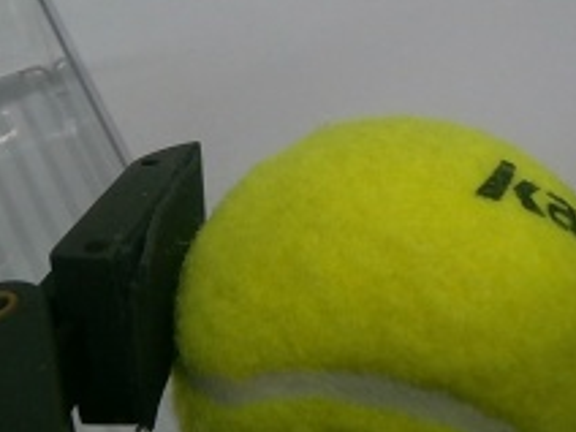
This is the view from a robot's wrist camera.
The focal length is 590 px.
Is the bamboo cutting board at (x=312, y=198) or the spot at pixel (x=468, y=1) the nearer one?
No bamboo cutting board in this image
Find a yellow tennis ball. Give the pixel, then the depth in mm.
(x=408, y=321), 58 millimetres
